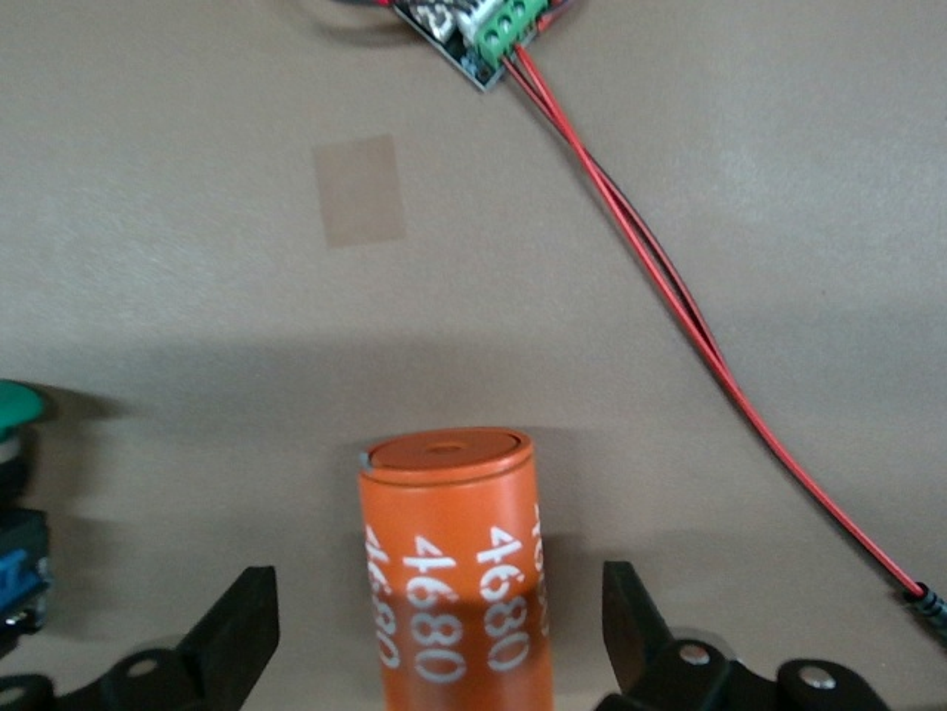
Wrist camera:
(1) In the image seen by the wrist camera, must the arm shift upward or downward to aim at the orange cylinder at (452, 569)?
Solution: The gripper should go up.
(2) Do the fingers need to come up or go down in the wrist cam's view to aim at the small circuit board at (489, 30)?
Solution: The answer is up.
(3) State whether the small circuit board at (489, 30) appears left or right of the gripper.
Solution: Right, no doubt.
(4) Sideways move to line up with the orange cylinder at (452, 569), please.
Solution: It's 0.5 centimeters to the right.
